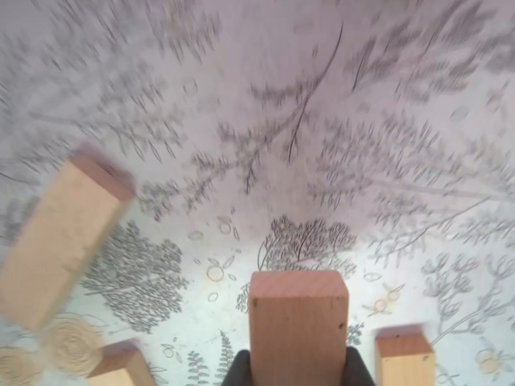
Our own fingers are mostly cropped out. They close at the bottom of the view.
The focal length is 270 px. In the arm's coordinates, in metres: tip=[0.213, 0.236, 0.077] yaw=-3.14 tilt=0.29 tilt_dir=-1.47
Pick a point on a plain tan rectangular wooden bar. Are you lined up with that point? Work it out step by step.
Plain tan rectangular wooden bar: at (298, 311)
Where the gripper would land: (297, 367)
Offset right in the image ≈ 0.001 m
Offset up in the image ≈ 0.030 m
Image right, in the arm's axes = (cos(yaw), sin(yaw)) = (cos(-3.14), sin(-3.14)) = (-1.000, -0.002)
Image up, in the arm's axes = (-sin(yaw), cos(yaw)) = (0.002, -1.000)
Move = offset right * image right + offset up * image up = 0.001 * (-1.000, -0.002) + 0.030 * (0.002, -1.000) = (-0.001, -0.030) m
Target = tip + move = (0.213, 0.236) + (-0.001, -0.030) = (0.212, 0.206) m
Distance to move = sqrt((-0.001)^2 + (-0.030)^2) = 0.030 m
Lined up (within 0.02 m)? 0.030 >= 0.02, so no
